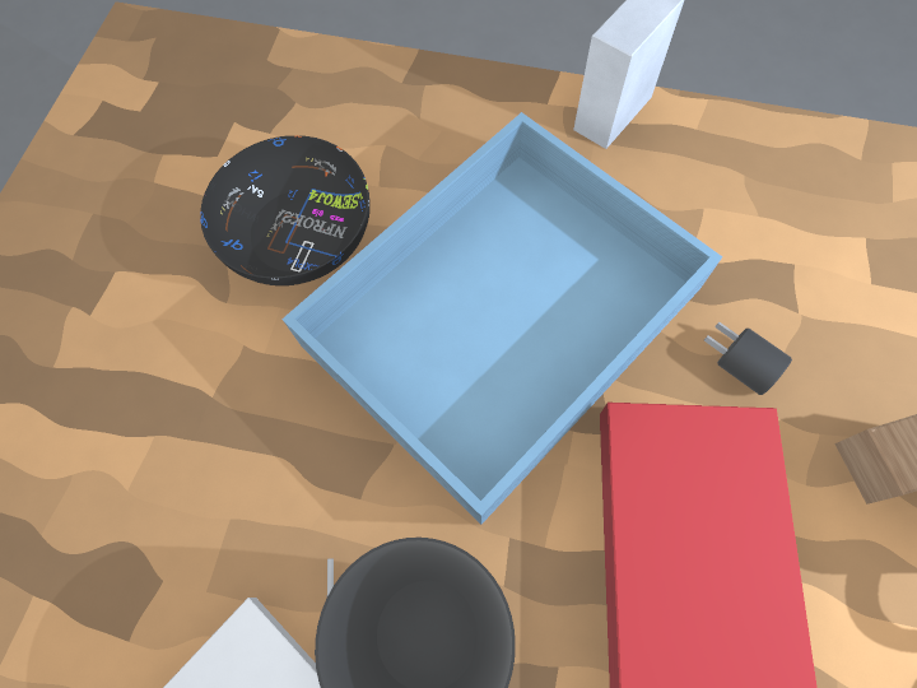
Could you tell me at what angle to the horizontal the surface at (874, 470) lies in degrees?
~90 degrees
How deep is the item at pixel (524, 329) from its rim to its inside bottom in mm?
~39 millimetres
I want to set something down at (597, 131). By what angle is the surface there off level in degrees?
~90 degrees
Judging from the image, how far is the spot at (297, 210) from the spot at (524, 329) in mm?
~191 millimetres
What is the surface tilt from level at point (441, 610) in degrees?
~0 degrees
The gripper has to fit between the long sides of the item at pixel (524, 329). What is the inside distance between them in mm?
~159 millimetres
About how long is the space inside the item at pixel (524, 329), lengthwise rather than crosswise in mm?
~209 millimetres
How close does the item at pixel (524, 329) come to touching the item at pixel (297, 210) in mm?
~12 millimetres
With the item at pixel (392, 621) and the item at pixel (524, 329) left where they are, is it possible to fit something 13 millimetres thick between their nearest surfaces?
Yes
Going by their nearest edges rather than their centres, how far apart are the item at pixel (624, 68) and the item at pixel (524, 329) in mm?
~45 millimetres
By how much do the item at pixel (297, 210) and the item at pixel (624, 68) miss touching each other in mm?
~167 millimetres
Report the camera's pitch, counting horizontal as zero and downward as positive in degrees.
~68 degrees
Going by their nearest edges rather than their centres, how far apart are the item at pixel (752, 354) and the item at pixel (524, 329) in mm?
~24 millimetres
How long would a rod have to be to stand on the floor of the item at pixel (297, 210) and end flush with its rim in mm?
~33 millimetres
